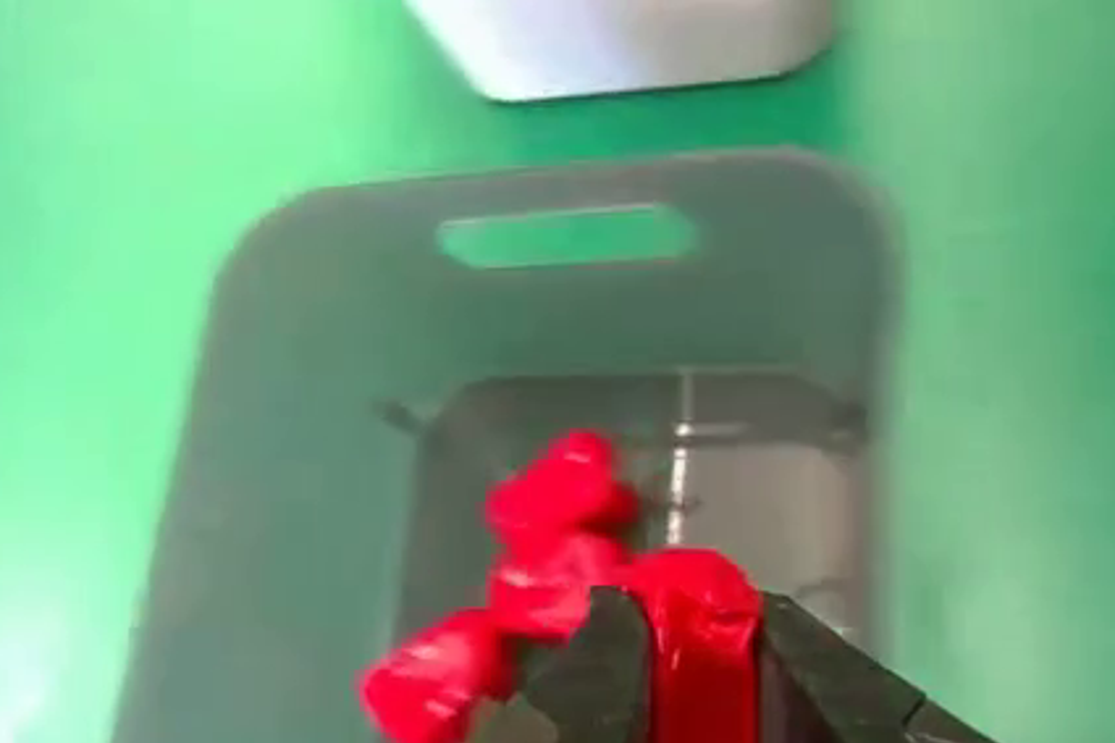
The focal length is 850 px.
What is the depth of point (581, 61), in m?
0.26
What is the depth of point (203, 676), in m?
0.18
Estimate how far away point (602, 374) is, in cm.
23.9
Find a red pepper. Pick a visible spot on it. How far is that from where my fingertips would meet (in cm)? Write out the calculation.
Where the fingertips would meet: at (697, 626), depth: about 11.0 cm
Red pepper: at (428, 683), depth: about 20.0 cm
Forward = object depth - fingertip depth = 20.0 - 11.0 = 9.0 cm
Right of the fingertips: about -5.5 cm
Down from the fingertips: about 3.0 cm
Distance = sqrt(forward^2 + right^2 + down^2) = sqrt(9.0^2 + (-5.5)^2 + 3.0^2) = 11.0 cm
